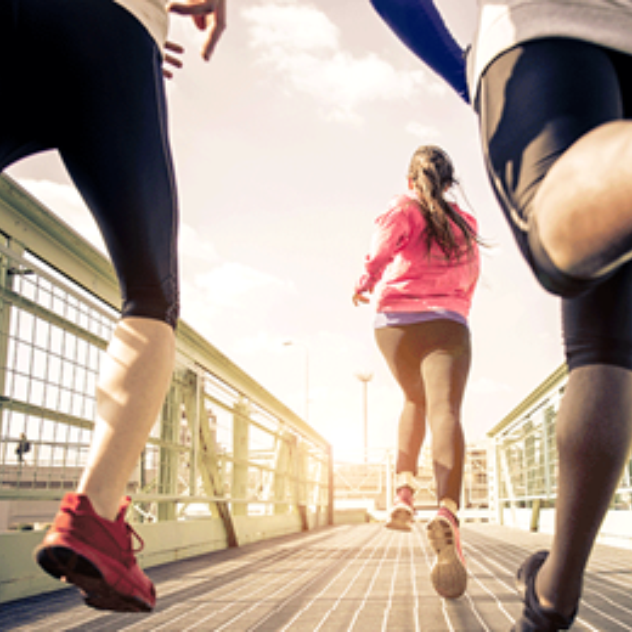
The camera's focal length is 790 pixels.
The depth of the red running shoe at (96, 557) is 1.4 m.
